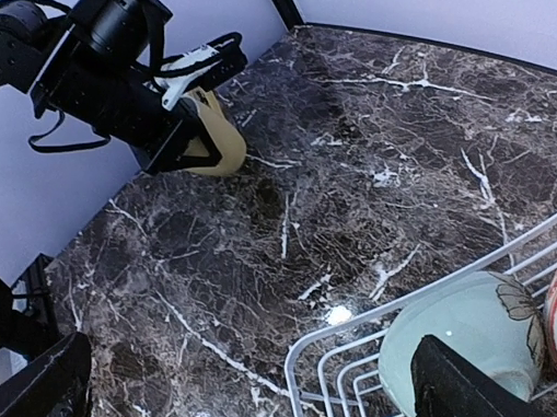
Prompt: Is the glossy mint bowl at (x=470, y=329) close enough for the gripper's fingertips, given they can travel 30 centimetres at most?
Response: yes

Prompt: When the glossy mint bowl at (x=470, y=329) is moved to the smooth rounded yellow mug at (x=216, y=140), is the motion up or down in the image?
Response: up

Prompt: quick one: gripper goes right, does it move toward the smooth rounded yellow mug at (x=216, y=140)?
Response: no

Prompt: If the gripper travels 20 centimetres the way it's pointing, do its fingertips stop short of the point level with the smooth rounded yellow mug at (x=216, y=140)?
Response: yes

